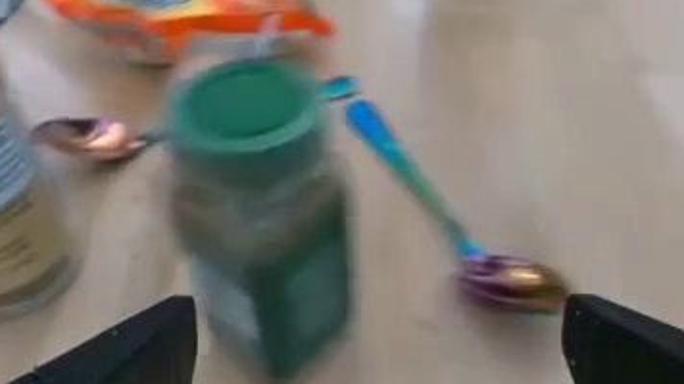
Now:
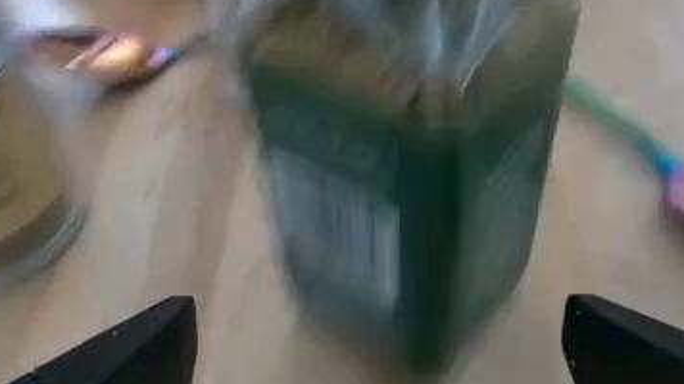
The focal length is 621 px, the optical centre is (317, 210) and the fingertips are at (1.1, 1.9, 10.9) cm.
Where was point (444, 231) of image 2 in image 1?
[277, 305]
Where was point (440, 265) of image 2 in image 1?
[278, 322]
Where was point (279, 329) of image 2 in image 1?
[205, 347]
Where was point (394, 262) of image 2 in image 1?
[254, 319]
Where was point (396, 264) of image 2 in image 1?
[255, 321]
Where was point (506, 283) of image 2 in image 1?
[329, 329]
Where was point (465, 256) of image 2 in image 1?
[291, 317]
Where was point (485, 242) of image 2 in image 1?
[308, 308]
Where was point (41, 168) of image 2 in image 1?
[53, 238]
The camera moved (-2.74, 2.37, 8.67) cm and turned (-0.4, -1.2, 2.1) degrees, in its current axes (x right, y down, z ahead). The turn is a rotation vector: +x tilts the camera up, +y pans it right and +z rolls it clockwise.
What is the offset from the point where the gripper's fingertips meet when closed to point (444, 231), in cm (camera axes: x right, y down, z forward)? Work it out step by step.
Same point in image 1: (277, 305)
Lens distortion: small
With the camera's turn undone = (277, 305) rotated by (0.4, 1.2, -2.1) degrees = (293, 302)
Parallax in x = 293 - 444 = -151 px
Pixels from centre = 293 - 317 = -24 px
Depth = (focal length * move right - pixels from centre * move ahead) / parallax = (621 * (-2.74) - (-24) * 8.67) / (-151) = (-1701.54 - (-208.08)) / (-151) = -1493.46 / (-151) = 9.9 cm
Right of the camera = (x - centre x) * depth / focal length = (444 - 317) * 9.9 / 621 = 2.0 cm
Down from the camera = (y - centre y) * depth / focal length = (231 - 210) * 9.9 / 621 = 0.3 cm
Offset = (right, down, depth) - fingertips = (2.0, 0.3, 9.9) - (1.1, 1.9, 10.9) = (0.9, -1.6, -1.0) cm
Is that point where the fingertips would close? maybe
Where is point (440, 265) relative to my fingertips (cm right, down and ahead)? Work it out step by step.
Same point in image 1: (278, 322)
Lens distortion: small
With the camera's turn undone = (278, 322) rotated by (0.4, 1.2, -2.1) degrees = (295, 319)
Parallax in x = 295 - 440 = -145 px
Pixels from centre = 295 - 317 = -22 px
Depth = (focal length * move right - pixels from centre * move ahead) / parallax = (621 * (-2.74) - (-22) * 8.67) / (-145) = (-1701.54 - (-190.74)) / (-145) = -1510.8 / (-145) = 10.4 cm
Right of the camera = (x - centre x) * depth / focal length = (440 - 317) * 10.4 / 621 = 2.1 cm
Down from the camera = (y - centre y) * depth / focal length = (265 - 210) * 10.4 / 621 = 0.9 cm
Offset = (right, down, depth) - fingertips = (2.1, 0.9, 10.4) - (1.1, 1.9, 10.9) = (1.0, -1.0, -0.5) cm
Is that point where the fingertips would close? maybe
